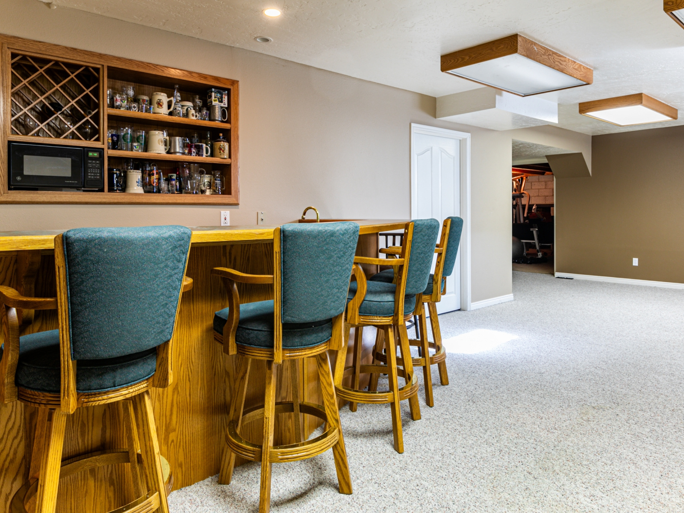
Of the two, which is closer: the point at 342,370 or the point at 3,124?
the point at 342,370

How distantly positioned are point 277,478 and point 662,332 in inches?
159

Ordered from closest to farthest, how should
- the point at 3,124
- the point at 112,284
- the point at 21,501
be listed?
the point at 112,284 < the point at 21,501 < the point at 3,124

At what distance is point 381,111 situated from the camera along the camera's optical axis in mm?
4416

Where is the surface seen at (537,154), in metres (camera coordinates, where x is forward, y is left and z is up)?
(7.42, -3.10, 1.62)

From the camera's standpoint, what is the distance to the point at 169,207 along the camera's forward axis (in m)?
3.19

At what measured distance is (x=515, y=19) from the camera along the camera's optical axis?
9.54 ft

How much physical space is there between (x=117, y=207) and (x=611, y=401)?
126 inches

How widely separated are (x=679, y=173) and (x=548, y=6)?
5.44m

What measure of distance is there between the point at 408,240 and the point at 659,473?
1.46 meters

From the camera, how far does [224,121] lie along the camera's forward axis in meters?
3.39

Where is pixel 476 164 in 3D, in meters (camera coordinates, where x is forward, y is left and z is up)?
(5.42, -1.56, 1.06)

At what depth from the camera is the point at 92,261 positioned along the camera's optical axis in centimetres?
111

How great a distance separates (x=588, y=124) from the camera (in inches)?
255

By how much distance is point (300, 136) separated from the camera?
3813mm

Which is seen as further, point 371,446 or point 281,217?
point 281,217

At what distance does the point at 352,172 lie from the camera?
4214mm

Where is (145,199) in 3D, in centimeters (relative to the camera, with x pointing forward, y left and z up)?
(305, 124, 36)

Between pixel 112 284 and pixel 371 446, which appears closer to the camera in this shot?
pixel 112 284

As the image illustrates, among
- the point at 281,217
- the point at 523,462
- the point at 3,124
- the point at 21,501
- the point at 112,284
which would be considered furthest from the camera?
the point at 281,217

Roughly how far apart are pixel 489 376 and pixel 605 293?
13.8ft

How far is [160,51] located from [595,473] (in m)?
3.35

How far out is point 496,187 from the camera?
573 cm
